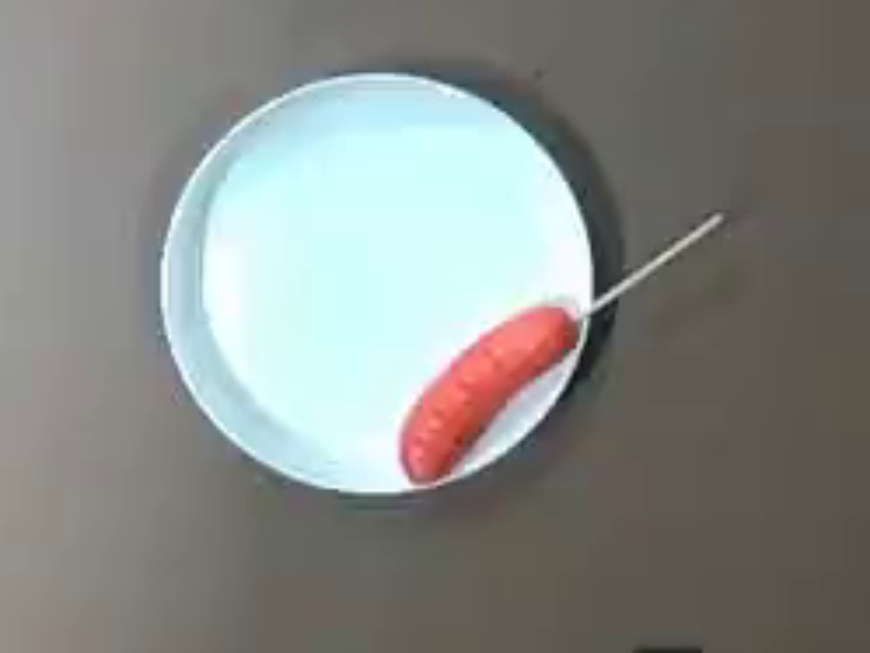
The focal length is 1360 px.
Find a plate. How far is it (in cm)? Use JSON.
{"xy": [375, 214], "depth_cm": 58.6}
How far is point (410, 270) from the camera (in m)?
0.589
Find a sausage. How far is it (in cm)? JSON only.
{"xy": [525, 347], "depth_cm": 56.8}
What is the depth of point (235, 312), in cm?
59.4
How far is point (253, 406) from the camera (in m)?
0.598
